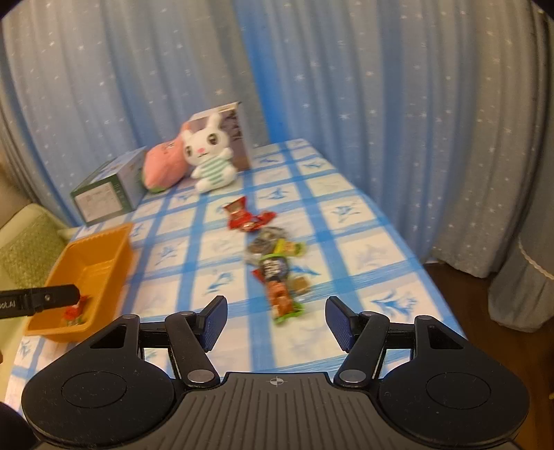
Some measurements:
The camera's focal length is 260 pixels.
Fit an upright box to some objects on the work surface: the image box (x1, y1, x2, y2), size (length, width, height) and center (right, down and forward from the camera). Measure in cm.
snack packet: [260, 254, 303, 323]; [10.3, 4.0, 2.7]; [0.4, 8.3, 34.8] cm

